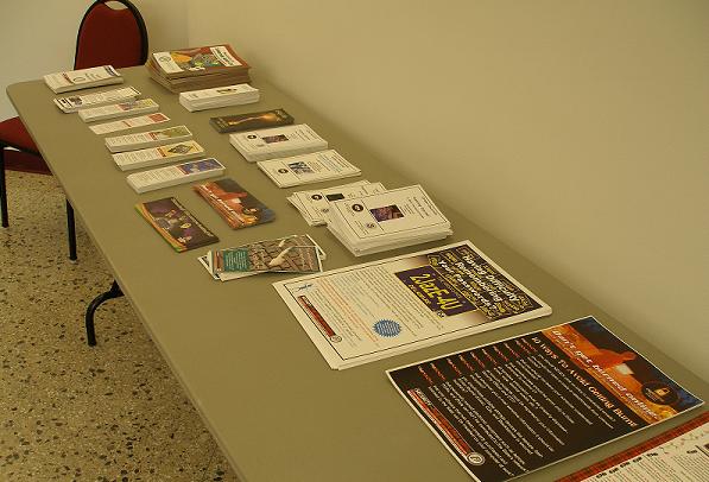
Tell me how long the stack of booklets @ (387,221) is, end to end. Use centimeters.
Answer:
22.5 cm
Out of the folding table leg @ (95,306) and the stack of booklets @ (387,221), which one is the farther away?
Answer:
The folding table leg
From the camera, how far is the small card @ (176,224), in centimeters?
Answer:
214.4 cm
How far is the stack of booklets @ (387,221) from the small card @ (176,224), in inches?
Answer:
15.7 in
